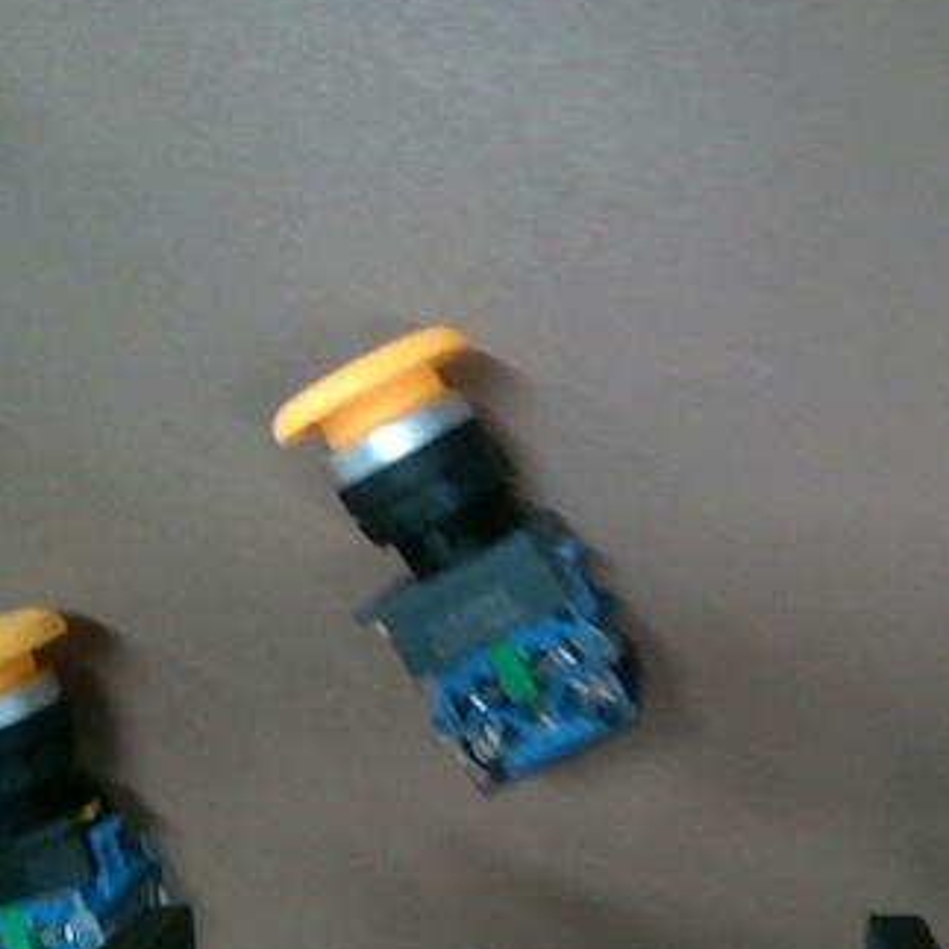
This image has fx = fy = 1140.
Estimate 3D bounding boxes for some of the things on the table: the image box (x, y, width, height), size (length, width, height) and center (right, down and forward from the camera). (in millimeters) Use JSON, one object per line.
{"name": "yellow push button switch", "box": [273, 326, 197, 126], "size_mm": [36, 12, 30], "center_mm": [-17, -15, 217]}
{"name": "black plastic part", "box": [338, 420, 188, 159], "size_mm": [28, 21, 28], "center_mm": [-4, 5, 217]}

